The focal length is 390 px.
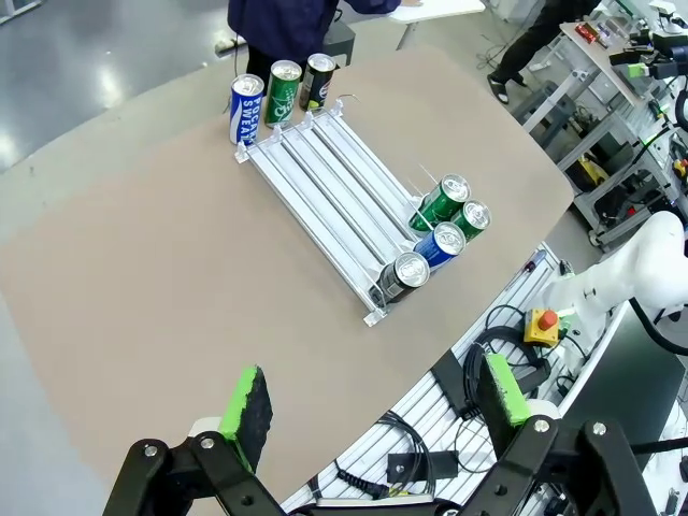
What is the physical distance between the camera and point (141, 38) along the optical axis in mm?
1849

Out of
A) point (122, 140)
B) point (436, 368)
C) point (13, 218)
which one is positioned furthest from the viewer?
point (122, 140)

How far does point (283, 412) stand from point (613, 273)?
73.0 cm

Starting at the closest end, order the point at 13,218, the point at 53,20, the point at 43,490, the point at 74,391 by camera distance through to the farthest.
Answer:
the point at 74,391
the point at 43,490
the point at 13,218
the point at 53,20

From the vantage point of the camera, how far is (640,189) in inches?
81.02

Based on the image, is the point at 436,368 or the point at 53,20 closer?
the point at 436,368

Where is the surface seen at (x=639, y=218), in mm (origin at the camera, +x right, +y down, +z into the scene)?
(1716, -258, 1795)

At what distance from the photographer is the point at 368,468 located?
26.21 inches

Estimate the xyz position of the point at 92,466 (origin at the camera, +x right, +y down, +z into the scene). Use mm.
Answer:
(-358, 290, 422)

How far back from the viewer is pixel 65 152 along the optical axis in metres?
1.466

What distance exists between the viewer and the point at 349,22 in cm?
233.5

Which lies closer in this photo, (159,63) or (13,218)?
(13,218)

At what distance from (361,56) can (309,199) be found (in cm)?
195.0

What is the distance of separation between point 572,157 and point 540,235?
5.326ft

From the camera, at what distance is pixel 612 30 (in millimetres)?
1809

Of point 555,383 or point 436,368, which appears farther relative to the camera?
point 555,383

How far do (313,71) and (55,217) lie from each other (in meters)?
0.528

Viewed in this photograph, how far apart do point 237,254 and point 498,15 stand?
12.731 feet

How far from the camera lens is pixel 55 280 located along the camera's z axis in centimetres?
50.0

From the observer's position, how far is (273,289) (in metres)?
0.596

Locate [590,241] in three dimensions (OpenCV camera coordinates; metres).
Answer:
(1.569, -0.139, 2.130)

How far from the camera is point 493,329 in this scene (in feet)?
2.753

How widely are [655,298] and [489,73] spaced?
2548 mm
